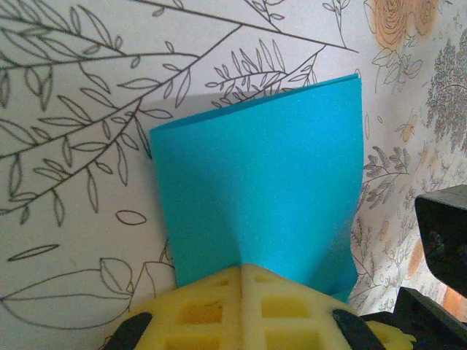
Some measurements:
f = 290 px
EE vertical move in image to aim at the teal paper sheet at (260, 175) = up
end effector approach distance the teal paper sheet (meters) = 0.008
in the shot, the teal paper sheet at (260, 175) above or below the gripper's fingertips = above
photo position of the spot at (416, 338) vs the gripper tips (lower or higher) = lower
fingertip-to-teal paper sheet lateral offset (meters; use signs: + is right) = +0.005
